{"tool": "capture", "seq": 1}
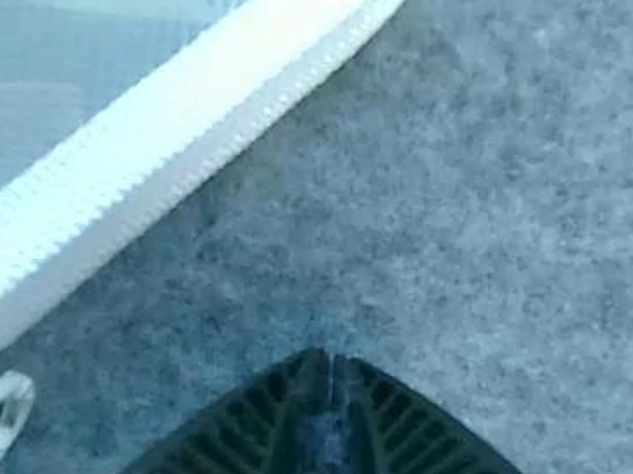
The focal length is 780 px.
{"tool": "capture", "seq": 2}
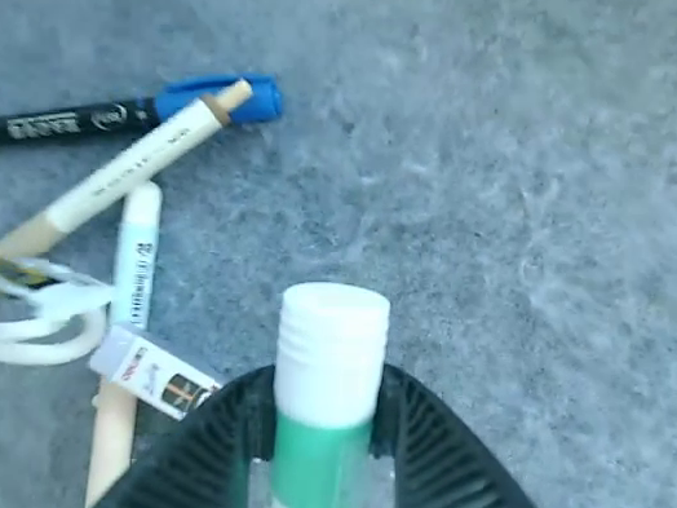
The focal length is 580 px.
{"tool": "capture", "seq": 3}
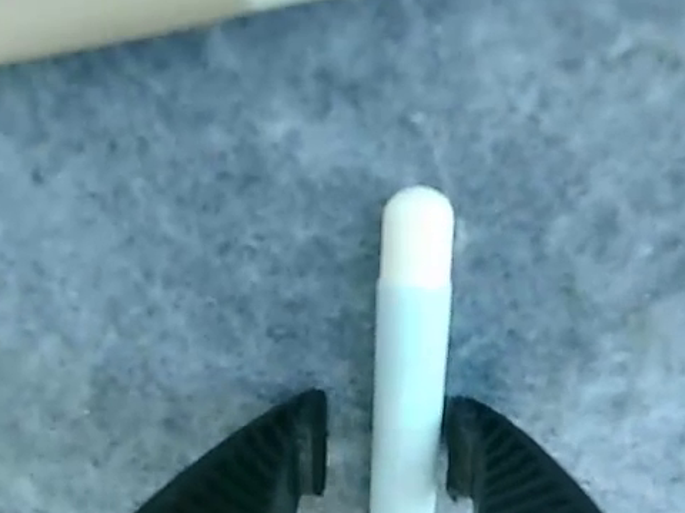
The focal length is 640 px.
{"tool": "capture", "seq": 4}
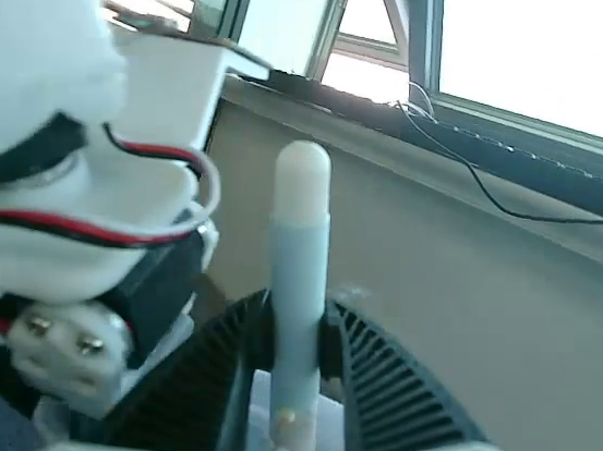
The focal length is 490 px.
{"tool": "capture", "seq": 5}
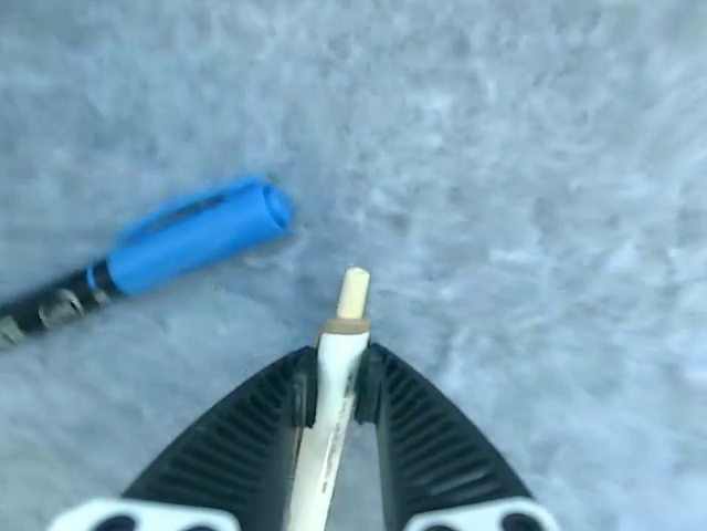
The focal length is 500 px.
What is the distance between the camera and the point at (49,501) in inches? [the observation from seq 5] The point at (49,501) lies at roughly 6.1 inches from the camera.
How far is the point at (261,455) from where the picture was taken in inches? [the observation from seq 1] The camera is separated from the point at (261,455) by 4.0 inches.
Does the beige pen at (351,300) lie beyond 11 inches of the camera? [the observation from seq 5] no
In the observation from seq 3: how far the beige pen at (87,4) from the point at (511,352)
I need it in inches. The distance separating the beige pen at (87,4) and the point at (511,352) is roughly 3.9 inches.
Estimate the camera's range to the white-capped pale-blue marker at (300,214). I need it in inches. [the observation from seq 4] Seen from the camera, the white-capped pale-blue marker at (300,214) lies at a depth of 4.4 inches.
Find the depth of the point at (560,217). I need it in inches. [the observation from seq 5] The distance from the camera to the point at (560,217) is 4.4 inches.
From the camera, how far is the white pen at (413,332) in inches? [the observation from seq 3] Seen from the camera, the white pen at (413,332) lies at a depth of 4.7 inches.
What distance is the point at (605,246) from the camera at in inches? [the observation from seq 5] The range from the camera to the point at (605,246) is 4.5 inches.
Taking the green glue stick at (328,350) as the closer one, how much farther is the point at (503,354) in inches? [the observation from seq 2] With the green glue stick at (328,350) set to zero depth, the point at (503,354) sits at 3.0 inches.
